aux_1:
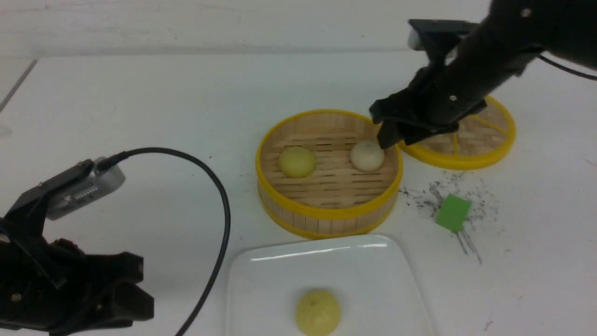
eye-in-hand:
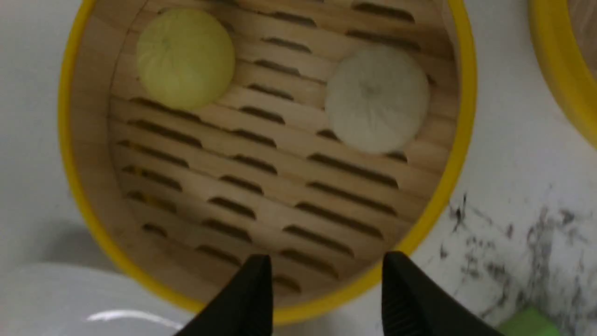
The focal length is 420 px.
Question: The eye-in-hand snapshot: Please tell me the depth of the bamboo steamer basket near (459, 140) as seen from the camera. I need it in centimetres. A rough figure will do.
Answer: 20

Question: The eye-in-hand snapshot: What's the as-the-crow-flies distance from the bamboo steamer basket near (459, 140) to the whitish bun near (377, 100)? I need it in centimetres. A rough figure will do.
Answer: 5

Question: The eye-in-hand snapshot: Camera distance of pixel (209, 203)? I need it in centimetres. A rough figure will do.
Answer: 26

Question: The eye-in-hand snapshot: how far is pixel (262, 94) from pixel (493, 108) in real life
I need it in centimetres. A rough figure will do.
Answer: 14

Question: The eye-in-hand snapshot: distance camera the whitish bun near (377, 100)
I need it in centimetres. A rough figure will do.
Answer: 22

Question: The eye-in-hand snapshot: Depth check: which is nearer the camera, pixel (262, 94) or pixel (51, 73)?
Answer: pixel (262, 94)

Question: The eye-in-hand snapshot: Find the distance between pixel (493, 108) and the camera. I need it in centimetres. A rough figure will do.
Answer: 25

